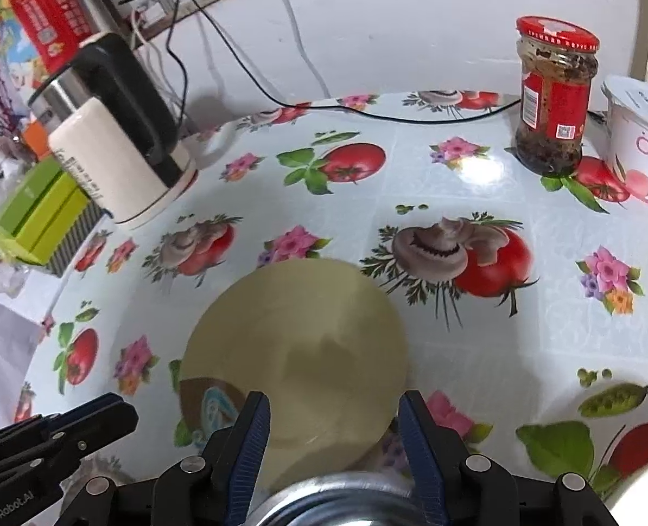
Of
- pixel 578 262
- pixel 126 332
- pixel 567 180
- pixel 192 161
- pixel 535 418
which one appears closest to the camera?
pixel 535 418

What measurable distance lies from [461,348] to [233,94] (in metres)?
0.603

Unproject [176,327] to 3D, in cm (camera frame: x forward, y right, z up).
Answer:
(25.8, -12.5, -5.1)

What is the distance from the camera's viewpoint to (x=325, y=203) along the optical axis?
29.2cm

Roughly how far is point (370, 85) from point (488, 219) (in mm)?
372

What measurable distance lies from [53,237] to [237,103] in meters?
0.416

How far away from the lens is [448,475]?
65 millimetres

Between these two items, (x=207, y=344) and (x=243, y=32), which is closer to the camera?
(x=207, y=344)

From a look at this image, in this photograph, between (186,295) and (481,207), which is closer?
(481,207)

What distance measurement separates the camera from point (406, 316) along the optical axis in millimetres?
203

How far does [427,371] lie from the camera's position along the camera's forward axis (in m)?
0.178

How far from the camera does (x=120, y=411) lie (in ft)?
0.466

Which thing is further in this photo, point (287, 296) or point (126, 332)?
point (126, 332)

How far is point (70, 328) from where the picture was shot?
321mm

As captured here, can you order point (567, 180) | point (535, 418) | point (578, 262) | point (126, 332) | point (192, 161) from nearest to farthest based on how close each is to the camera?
point (535, 418), point (578, 262), point (567, 180), point (126, 332), point (192, 161)

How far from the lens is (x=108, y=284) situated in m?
0.338

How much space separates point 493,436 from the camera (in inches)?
5.63

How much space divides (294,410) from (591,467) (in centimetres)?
17.9

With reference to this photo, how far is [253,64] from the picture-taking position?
0.512 metres

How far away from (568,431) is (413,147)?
27.7 cm

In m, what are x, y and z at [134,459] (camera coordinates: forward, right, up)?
(0.194, -0.149, -0.145)

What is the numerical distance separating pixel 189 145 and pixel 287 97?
0.194m

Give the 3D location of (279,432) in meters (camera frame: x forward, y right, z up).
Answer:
(0.174, -0.026, -0.097)
